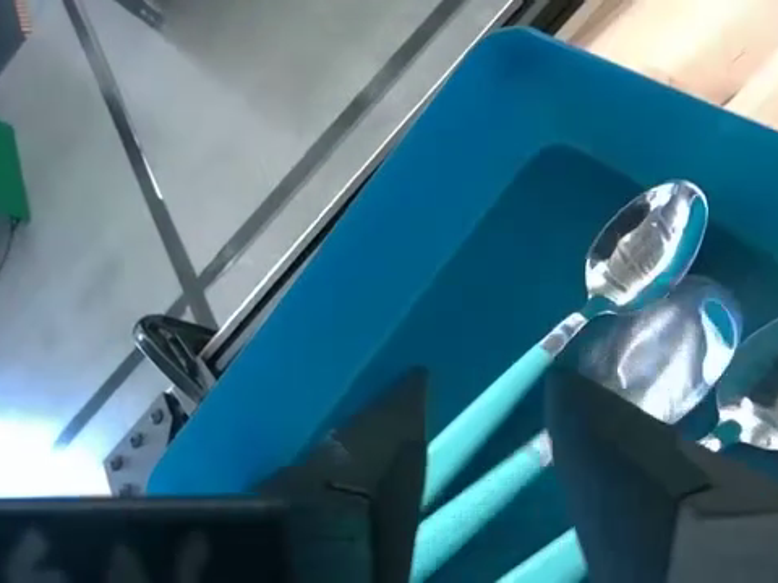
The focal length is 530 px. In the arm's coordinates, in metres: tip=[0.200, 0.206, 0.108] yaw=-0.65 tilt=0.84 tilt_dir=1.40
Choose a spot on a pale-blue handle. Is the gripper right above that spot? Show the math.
Pale-blue handle: at (465, 434)
Going straight down, the gripper lands at: (605, 441)
Error right in the image ≈ -0.056 m
Error up in the image ≈ 0.004 m
Image right, in the arm's axes = (cos(yaw), sin(yaw)) = (cos(-0.65), sin(-0.65)) = (0.796, -0.605)
Image up, in the arm's axes = (-sin(yaw), cos(yaw)) = (0.605, 0.796)
Move = error right * image right + error up * image up = -0.056 * (0.796, -0.605) + 0.004 * (0.605, 0.796) = (-0.042, 0.037) m
Goal = tip + move = (0.200, 0.206) + (-0.042, 0.037) = (0.158, 0.243) m
Length of the move = sqrt((-0.042)^2 + 0.037^2) = 0.056 m
Lined up (within 0.02 m)? 0.056 >= 0.02, so no
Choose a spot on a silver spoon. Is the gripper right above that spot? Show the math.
Silver spoon: at (647, 243)
Going straight down, the gripper lands at: (605, 441)
Error right in the image ≈ 0.028 m
Error up in the image ≈ 0.071 m
Image right, in the arm's axes = (cos(yaw), sin(yaw)) = (cos(-0.65), sin(-0.65)) = (0.796, -0.605)
Image up, in the arm's axes = (-sin(yaw), cos(yaw)) = (0.605, 0.796)
Move = error right * image right + error up * image up = 0.028 * (0.796, -0.605) + 0.071 * (0.605, 0.796) = (0.065, 0.040) m
Goal = tip + move = (0.200, 0.206) + (0.065, 0.040) = (0.265, 0.246) m
Length of the move = sqrt(0.065^2 + 0.040^2) = 0.076 m
Lined up (within 0.02 m)? 0.076 >= 0.02, so no
